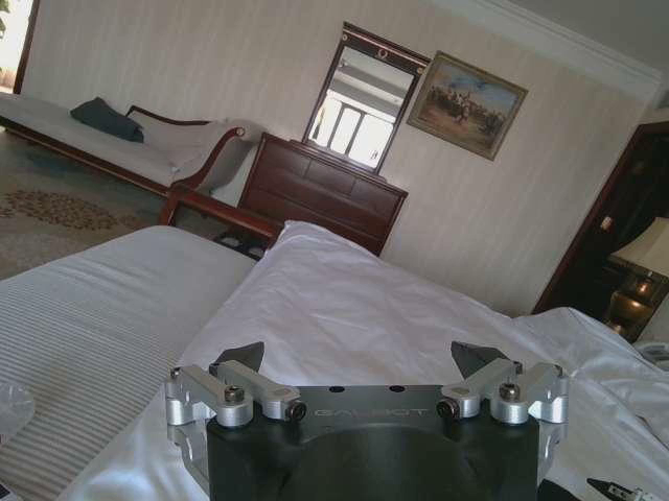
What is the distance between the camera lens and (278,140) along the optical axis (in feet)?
9.820

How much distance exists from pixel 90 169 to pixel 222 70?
133.6 centimetres

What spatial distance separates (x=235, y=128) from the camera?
2.714m

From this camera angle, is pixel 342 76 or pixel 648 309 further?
pixel 342 76

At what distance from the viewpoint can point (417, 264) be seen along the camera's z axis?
11.921ft

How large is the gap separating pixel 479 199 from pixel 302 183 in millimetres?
1521

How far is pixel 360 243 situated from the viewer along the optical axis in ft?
10.377

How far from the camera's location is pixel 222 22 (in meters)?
3.237

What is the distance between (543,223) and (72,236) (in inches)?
135.07

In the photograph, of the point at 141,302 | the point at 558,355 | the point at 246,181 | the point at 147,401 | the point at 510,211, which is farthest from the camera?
the point at 510,211

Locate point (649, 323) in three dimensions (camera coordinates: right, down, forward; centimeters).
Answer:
(184.5, 39.3, 242.9)

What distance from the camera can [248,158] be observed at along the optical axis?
10.964 feet

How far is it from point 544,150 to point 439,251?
1.176 metres

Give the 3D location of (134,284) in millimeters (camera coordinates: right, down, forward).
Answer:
(-509, 70, 1030)

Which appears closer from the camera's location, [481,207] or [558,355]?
[558,355]

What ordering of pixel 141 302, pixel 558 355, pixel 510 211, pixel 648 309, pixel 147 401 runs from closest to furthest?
pixel 147 401, pixel 141 302, pixel 558 355, pixel 648 309, pixel 510 211

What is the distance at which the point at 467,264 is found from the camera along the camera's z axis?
3.616 meters

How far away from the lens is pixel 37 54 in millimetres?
3304

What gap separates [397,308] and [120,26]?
3469 millimetres

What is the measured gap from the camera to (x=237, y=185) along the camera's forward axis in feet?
11.163

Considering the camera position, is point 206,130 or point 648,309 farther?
point 206,130

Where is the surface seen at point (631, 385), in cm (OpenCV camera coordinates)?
(83.7, 36.8, 116.9)

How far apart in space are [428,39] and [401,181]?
111.7 cm
